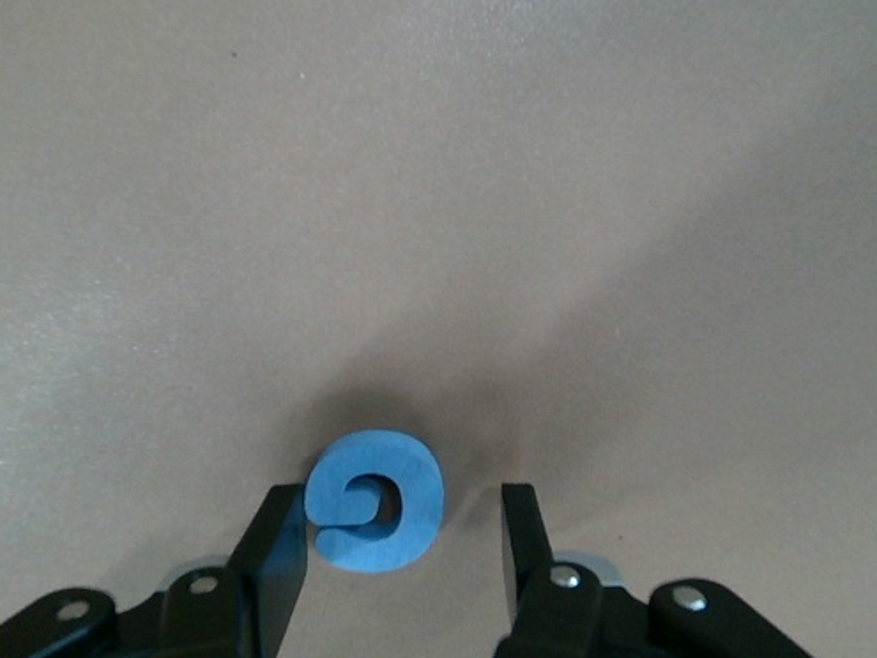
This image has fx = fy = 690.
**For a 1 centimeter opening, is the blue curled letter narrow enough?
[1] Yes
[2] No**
[2]

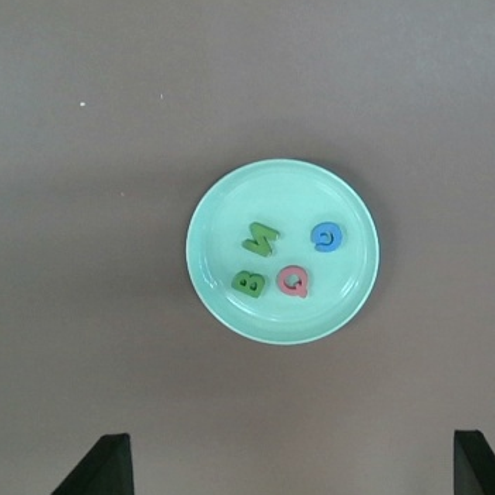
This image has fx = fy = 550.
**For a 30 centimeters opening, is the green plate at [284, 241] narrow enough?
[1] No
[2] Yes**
[2]

